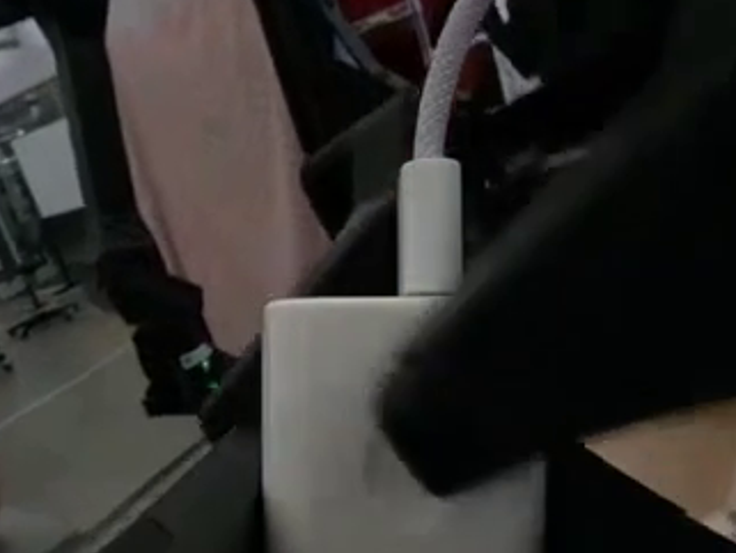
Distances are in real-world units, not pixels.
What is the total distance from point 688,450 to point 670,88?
0.343 metres

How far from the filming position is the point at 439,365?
0.070 metres

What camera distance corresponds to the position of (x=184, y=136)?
93.53 inches

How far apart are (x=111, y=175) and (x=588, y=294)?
617mm

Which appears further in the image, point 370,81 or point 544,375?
point 370,81

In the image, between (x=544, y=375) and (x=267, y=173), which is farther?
(x=267, y=173)

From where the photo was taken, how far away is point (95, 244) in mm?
620

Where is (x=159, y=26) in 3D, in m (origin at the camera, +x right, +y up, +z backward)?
(-0.644, 0.767, -2.295)

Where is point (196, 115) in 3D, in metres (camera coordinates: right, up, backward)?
(-0.540, 0.499, -2.326)

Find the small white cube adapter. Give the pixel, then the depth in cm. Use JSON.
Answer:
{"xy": [365, 462], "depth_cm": 8.1}

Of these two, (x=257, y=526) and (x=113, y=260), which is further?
(x=113, y=260)

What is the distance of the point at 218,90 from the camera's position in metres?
2.248

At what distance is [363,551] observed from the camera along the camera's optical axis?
0.263 feet

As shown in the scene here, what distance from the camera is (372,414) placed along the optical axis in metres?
0.082

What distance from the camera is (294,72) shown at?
1.508 ft

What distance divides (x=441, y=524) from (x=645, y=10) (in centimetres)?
10.1

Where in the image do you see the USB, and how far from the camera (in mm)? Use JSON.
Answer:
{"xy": [429, 221], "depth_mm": 95}

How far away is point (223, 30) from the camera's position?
2183mm
